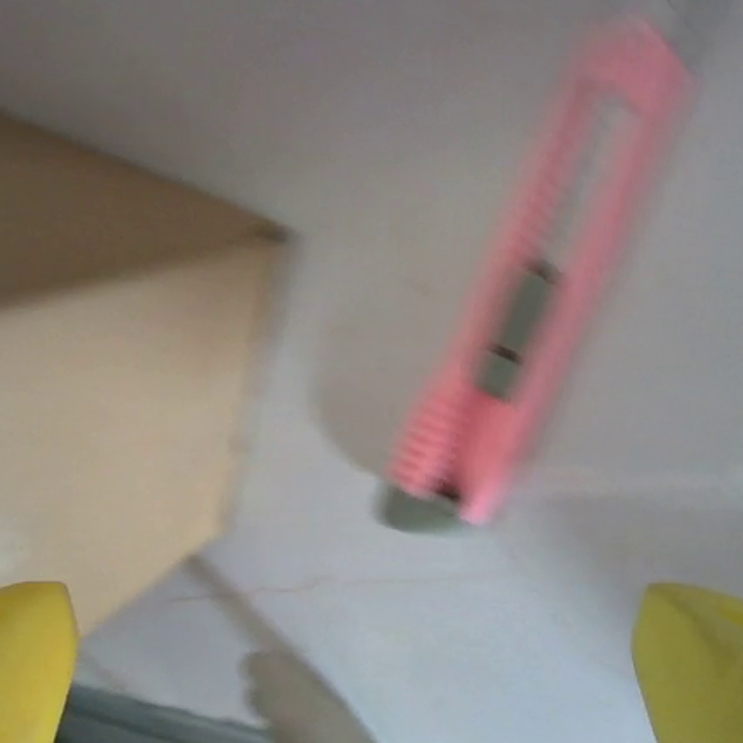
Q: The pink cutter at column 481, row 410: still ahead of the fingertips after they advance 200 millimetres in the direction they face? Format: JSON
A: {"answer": false}
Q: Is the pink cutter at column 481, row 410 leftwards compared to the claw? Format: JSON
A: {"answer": false}
